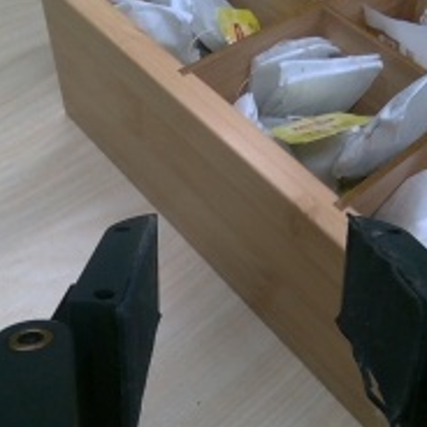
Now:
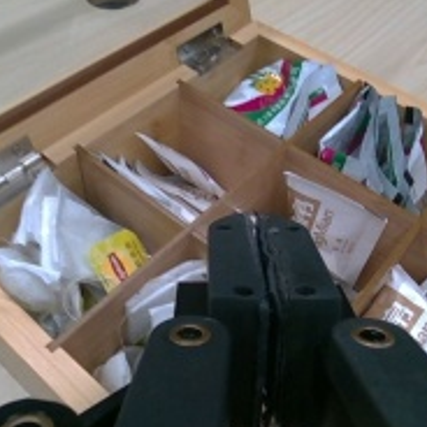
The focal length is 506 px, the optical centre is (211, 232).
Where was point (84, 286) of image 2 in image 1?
[204, 46]
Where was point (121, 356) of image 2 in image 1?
[250, 97]
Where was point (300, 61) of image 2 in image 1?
out of view
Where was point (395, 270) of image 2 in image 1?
out of view
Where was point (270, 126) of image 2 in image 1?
out of view
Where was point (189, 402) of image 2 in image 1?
on the gripper
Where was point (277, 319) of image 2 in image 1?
on the gripper
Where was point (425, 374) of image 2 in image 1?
on the gripper
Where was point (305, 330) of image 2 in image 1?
on the gripper
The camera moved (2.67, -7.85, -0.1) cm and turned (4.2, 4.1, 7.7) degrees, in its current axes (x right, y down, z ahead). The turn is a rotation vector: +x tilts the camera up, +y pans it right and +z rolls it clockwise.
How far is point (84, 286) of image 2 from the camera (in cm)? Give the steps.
Same point in image 1: (204, 46)
Lens distortion: small
Corrected for the turn = (204, 46) rotated by (-4.2, -4.1, -7.7) degrees = (146, 91)
Parallax in y = 91 − 286 = -195 px
Pixels from centre = 91 − 232 = -141 px
Depth = (focal length × move down − pixels from centre × move ahead) ÷ parallax = (506 × (-7.85) − (-141) × (-0.1)) ÷ (-195) = (-3972.1 − 14.1) ÷ (-195) = -3986.2 ÷ (-195) = 20.4 cm
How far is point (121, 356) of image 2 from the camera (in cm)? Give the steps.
Same point in image 1: (250, 97)
Lens distortion: small
Corrected for the turn = (250, 97) rotated by (-4.2, -4.1, -7.7) degrees = (198, 135)
Parallax in y = 135 − 356 = -221 px
Pixels from centre = 135 − 232 = -97 px
Depth = (focal length × move down − pixels from centre × move ahead) ÷ parallax = (506 × (-7.85) − (-97) × (-0.1)) ÷ (-221) = (-3972.1 − 9.7) ÷ (-221) = -3981.8 ÷ (-221) = 18.0 cm
